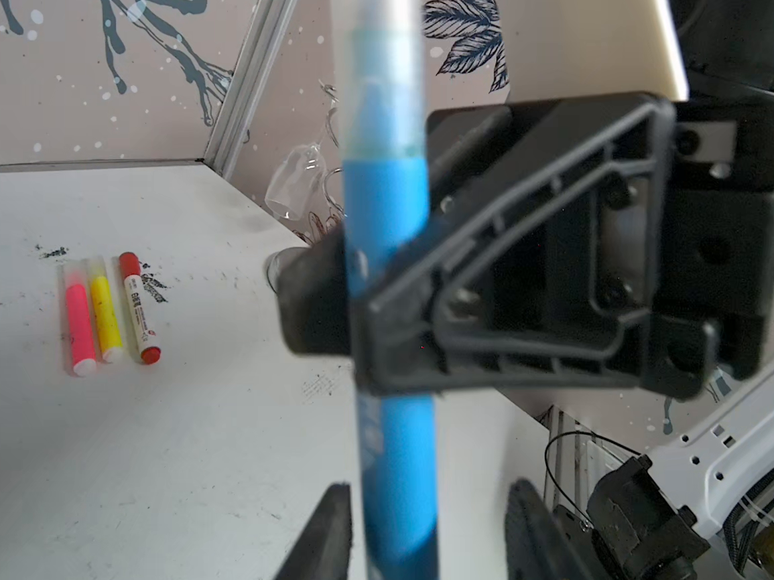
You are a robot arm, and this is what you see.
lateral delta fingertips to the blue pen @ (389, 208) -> The lateral shift required before the jaws line up with the blue pen @ (389, 208) is 0.6 centimeters left.
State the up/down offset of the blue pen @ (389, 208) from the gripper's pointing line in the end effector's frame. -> In the wrist view, the vertical jog that puts the tool tip in line with the blue pen @ (389, 208) is 5.9 centimeters up.
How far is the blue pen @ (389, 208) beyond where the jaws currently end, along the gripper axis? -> Along the gripper's pointing direction, the blue pen @ (389, 208) lies ahead of the fingertips by 0.6 centimeters.
